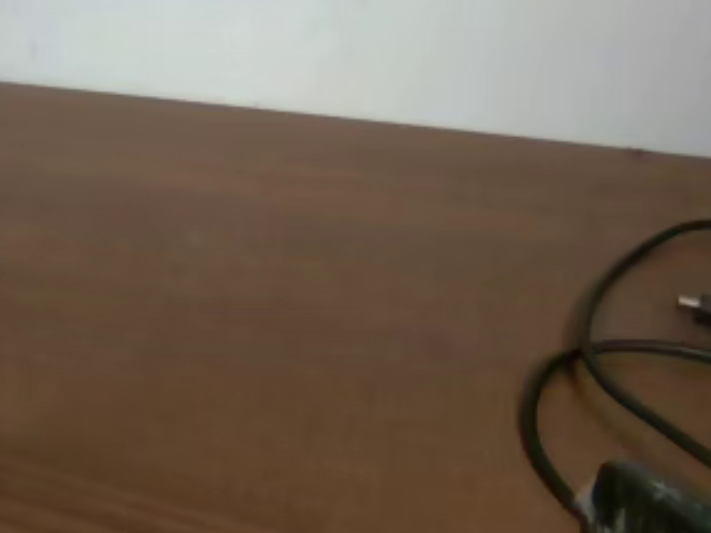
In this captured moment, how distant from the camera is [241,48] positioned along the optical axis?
2.003 ft

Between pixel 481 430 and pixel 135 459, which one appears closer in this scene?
pixel 135 459

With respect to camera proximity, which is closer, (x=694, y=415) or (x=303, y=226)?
(x=694, y=415)

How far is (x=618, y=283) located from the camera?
18.54 inches

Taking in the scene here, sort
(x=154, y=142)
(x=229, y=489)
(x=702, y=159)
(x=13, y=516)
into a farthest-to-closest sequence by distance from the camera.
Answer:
1. (x=702, y=159)
2. (x=154, y=142)
3. (x=229, y=489)
4. (x=13, y=516)

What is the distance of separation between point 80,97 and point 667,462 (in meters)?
0.49

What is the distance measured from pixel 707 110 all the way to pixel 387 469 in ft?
1.31

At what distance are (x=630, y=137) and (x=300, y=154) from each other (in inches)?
9.43

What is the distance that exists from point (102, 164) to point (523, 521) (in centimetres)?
35.4

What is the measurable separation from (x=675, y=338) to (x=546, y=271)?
0.237ft

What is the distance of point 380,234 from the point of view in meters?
0.49

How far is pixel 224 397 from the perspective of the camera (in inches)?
14.15

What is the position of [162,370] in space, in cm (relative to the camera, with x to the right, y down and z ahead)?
(-9.0, 4.8, 36.8)

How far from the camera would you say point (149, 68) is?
2.053 feet

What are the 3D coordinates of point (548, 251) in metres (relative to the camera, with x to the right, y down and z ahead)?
(0.107, -0.010, 0.491)

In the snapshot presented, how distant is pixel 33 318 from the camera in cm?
38.7

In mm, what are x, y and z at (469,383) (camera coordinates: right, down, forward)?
(49, 52, 388)

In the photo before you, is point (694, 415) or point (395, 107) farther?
point (395, 107)

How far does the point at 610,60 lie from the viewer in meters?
0.59

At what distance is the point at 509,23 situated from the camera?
584mm

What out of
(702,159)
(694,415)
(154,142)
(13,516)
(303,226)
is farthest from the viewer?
(702,159)

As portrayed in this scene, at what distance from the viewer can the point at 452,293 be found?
0.45 meters

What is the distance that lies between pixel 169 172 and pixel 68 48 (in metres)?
0.18
